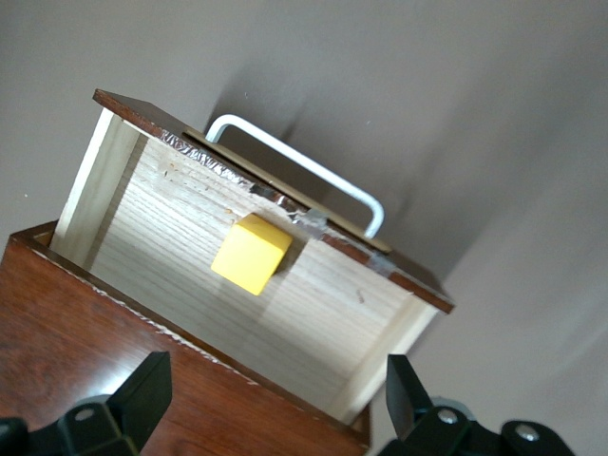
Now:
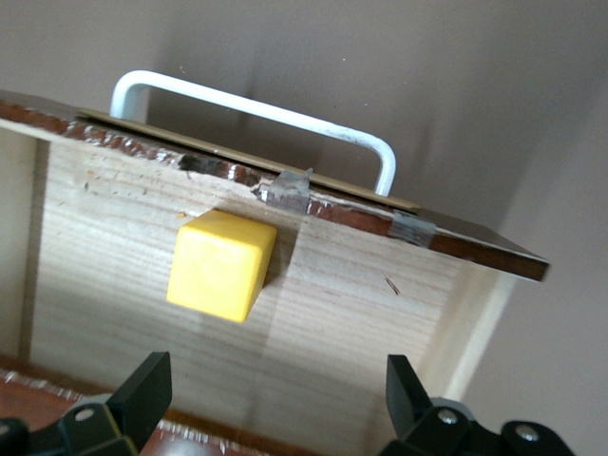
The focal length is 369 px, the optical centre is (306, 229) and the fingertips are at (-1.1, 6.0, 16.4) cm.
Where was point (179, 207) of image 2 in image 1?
[227, 205]
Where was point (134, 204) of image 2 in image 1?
[196, 195]
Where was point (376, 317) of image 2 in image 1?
[344, 315]
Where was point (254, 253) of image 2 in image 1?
[278, 253]
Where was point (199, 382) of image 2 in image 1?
[206, 330]
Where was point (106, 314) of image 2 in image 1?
[152, 266]
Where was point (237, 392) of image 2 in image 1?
[231, 344]
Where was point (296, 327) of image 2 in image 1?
[287, 308]
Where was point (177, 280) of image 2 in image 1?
[221, 258]
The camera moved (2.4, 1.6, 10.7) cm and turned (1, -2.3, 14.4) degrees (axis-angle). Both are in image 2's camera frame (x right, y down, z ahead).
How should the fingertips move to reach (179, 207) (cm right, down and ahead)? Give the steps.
In image 1: (227, 205)
Lens distortion: small
Corrected for the turn = (227, 205) rotated by (-1, 2.3, -14.4) degrees = (240, 230)
Shift in x = 240 - 179 = 61 px
Pixels from centre = 240 - 306 = -66 px
Depth = (focal length * move right - pixels from centre * move ahead) / shift = (369 * 2.4 - (-66) * 10.7) / 61 = (885.6 - (-706.2)) / 61 = 1591.8 / 61 = 26.1 cm
Right of the camera = (x - centre x) * depth / focal length = (179 - 306) * 26.1 / 369 = -9.0 cm
Down from the camera = (y - centre y) * depth / focal length = (207 - 229) * 26.1 / 369 = -1.6 cm
Offset = (right, down, depth) - fingertips = (-9.0, -1.6, 26.1) - (-1.1, 6.0, 16.4) = (-7.9, -7.6, 9.7) cm
If I closed now, would that point be between the fingertips? no
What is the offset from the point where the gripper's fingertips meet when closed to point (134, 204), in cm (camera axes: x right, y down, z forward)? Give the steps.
In image 1: (196, 195)
Lens distortion: small
Corrected for the turn = (196, 195) rotated by (-1, 2.3, -14.4) degrees = (208, 228)
Shift in x = 208 - 134 = 74 px
Pixels from centre = 208 - 306 = -98 px
Depth = (focal length * move right - pixels from centre * move ahead) / shift = (369 * 2.4 - (-98) * 10.7) / 74 = (885.6 - (-1048.6)) / 74 = 1934.2 / 74 = 26.1 cm
Right of the camera = (x - centre x) * depth / focal length = (134 - 306) * 26.1 / 369 = -12.2 cm
Down from the camera = (y - centre y) * depth / focal length = (204 - 229) * 26.1 / 369 = -1.8 cm
Offset = (right, down, depth) - fingertips = (-12.2, -1.8, 26.1) - (-1.1, 6.0, 16.4) = (-11.1, -7.8, 9.7) cm
If I closed now, would that point be between the fingertips? no
